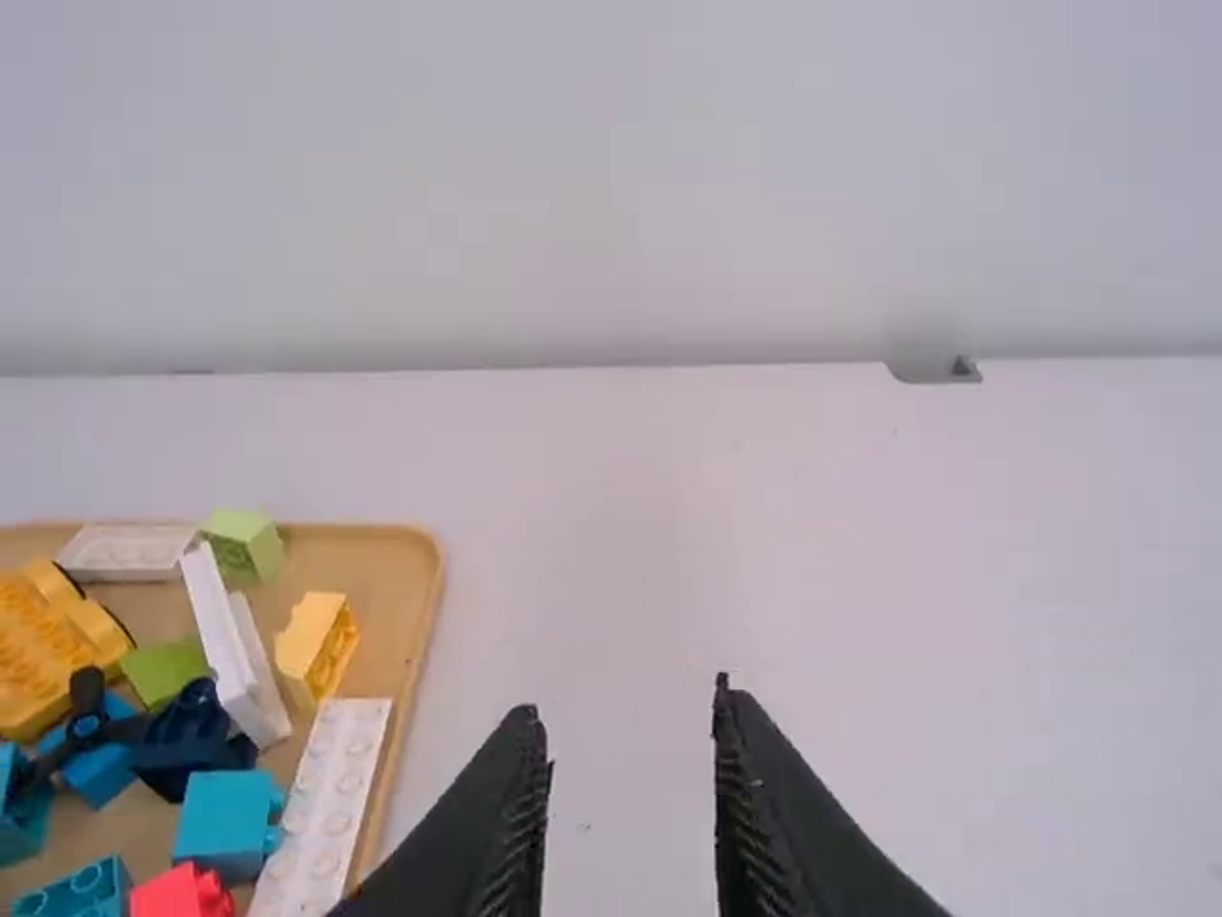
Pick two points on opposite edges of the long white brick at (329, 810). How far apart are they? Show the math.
Real size: about 3.2 cm
Endpoints: (288, 798), (363, 821)
Apparent size = sqrt((363 - 288)^2 + (821 - 798)^2) = 78 px
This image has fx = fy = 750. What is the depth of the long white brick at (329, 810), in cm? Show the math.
Depth = focal length * real size / apparent size = 750 * 3.2 / 78 = 30.8 cm
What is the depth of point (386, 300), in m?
0.556
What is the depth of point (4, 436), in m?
0.498
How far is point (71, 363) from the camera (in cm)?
58.0
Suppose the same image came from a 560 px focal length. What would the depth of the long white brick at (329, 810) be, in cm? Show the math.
Depth = focal length * real size / apparent size = 560 * 3.2 / 78 = 23.0 cm
